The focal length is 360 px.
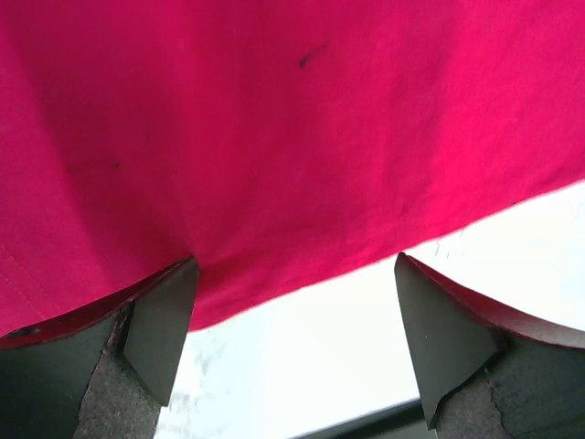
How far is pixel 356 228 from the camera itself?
164 millimetres

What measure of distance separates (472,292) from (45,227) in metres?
0.14

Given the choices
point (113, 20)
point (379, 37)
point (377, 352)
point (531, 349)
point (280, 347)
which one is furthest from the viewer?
point (377, 352)

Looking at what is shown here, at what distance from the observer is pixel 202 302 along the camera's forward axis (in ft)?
0.53

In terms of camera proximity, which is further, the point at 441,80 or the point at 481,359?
the point at 441,80

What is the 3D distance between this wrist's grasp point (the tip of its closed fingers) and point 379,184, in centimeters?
5.2

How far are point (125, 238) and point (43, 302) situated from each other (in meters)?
0.04

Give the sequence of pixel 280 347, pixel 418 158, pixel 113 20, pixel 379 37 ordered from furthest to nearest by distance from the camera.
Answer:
1. pixel 280 347
2. pixel 418 158
3. pixel 379 37
4. pixel 113 20

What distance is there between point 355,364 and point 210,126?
0.549 feet

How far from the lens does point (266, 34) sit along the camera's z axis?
11.7 cm

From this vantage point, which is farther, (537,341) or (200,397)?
(200,397)

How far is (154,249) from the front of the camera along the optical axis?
0.14 metres

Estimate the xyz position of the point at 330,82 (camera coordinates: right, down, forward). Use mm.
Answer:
(12, -50, 130)

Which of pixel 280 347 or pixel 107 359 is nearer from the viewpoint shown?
pixel 107 359

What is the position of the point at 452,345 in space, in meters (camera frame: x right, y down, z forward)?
(0.041, 0.033, 0.094)

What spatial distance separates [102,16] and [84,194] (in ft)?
0.19

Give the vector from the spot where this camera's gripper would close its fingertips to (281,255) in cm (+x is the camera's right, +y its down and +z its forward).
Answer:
(-0.5, -0.3, 1.0)

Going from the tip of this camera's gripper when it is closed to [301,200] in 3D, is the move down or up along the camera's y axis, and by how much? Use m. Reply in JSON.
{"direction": "up", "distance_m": 0.027}

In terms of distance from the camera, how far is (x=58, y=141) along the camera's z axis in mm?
115

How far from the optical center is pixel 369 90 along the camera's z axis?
0.14 meters

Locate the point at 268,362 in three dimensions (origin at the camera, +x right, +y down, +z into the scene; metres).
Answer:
(-0.016, 0.078, 0.196)

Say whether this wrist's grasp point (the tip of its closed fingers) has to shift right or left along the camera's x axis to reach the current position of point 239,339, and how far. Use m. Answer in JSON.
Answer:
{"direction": "left", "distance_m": 0.028}

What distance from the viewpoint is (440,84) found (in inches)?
5.65

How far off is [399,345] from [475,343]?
0.15 meters

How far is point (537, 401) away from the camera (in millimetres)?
62

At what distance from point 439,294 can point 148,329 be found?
8.4cm

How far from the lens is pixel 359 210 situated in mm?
160
